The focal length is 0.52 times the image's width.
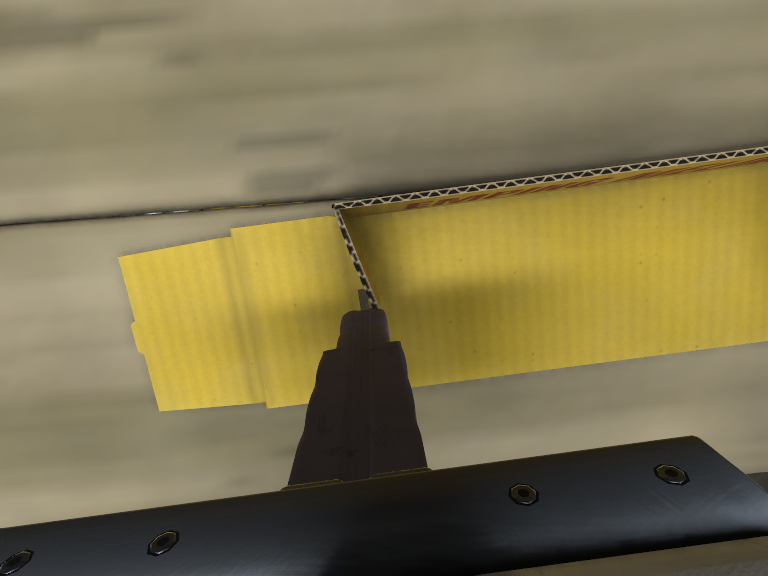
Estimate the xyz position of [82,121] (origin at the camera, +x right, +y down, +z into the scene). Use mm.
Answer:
(-153, -85, 209)

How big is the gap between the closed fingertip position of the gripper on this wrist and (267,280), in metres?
0.064

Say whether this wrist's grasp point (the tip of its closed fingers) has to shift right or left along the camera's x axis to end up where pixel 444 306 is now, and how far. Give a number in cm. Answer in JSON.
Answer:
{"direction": "right", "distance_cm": 4.3}

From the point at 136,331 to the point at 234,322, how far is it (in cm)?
5.5

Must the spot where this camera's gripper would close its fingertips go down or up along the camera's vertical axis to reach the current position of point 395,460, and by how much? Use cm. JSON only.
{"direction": "down", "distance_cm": 1.7}

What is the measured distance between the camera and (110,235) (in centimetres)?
22.2

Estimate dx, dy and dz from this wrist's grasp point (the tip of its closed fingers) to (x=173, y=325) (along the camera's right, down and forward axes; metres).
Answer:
(-0.109, -0.001, 0.023)

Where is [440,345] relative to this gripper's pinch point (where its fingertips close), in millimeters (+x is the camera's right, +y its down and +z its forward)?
(41, 11, 30)

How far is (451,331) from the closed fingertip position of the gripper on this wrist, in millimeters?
55

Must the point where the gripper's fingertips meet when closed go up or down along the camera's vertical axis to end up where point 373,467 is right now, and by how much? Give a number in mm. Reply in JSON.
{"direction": "down", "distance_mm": 18}

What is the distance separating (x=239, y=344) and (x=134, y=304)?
60mm

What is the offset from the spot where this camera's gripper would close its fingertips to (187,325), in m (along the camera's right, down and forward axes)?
(-0.101, -0.001, 0.023)

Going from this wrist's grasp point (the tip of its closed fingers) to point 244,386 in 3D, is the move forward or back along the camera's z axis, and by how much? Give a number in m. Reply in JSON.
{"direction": "forward", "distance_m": 0.032}

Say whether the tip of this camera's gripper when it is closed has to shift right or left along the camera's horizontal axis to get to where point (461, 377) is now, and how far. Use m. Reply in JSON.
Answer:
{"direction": "right", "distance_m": 0.054}

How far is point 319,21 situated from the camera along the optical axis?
203 mm

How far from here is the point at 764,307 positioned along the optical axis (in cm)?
23.7

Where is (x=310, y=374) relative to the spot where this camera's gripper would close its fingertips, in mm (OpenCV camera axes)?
(-34, 28, 31)

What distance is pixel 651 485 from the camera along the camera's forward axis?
0.065m

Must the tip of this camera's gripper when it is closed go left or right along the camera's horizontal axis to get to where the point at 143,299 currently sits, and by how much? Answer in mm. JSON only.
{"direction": "left", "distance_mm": 123}

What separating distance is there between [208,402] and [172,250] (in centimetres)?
9.0
